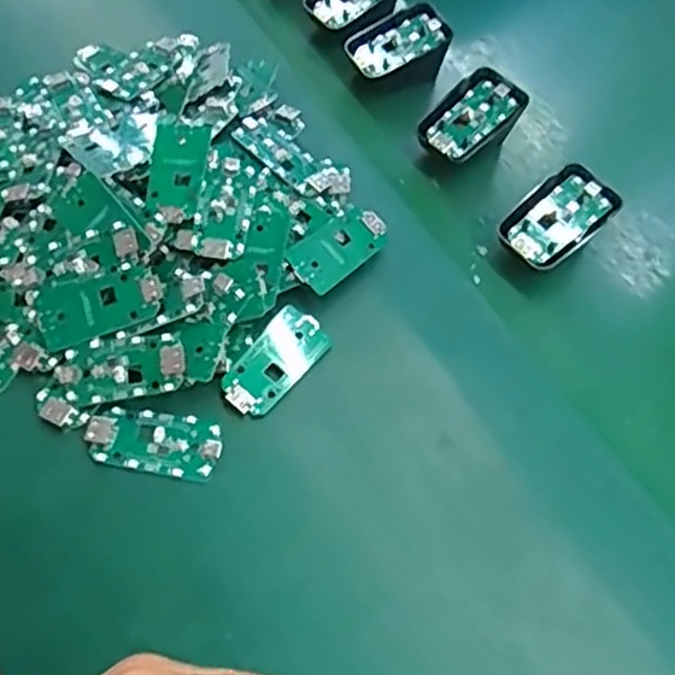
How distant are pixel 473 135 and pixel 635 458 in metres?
0.221

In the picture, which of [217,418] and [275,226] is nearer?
[217,418]

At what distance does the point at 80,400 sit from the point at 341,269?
15.4 centimetres

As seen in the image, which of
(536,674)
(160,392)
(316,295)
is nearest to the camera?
(536,674)

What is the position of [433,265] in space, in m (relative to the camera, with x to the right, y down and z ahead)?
(0.057, -0.043, 0.426)

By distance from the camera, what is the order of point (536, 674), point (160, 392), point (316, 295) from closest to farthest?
point (536, 674) < point (160, 392) < point (316, 295)

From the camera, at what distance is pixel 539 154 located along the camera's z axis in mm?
495

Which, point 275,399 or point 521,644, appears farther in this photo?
point 275,399

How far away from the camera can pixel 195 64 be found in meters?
0.479

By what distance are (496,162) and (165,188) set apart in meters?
0.226

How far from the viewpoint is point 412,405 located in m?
0.379

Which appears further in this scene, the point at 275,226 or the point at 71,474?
the point at 275,226

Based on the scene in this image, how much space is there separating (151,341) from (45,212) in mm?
111

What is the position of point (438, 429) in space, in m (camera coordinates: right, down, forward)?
(0.052, 0.048, 0.374)

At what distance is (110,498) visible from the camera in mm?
338

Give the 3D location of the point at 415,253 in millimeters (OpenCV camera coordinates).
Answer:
(46, -50, 427)

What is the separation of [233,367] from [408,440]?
3.84 inches

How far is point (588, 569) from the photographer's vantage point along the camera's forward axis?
1.110ft

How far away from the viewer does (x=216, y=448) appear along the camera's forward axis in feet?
1.157

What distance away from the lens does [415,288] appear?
414mm

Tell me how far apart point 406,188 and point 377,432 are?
0.572 ft

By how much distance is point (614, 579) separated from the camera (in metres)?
0.336

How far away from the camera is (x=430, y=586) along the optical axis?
0.338m
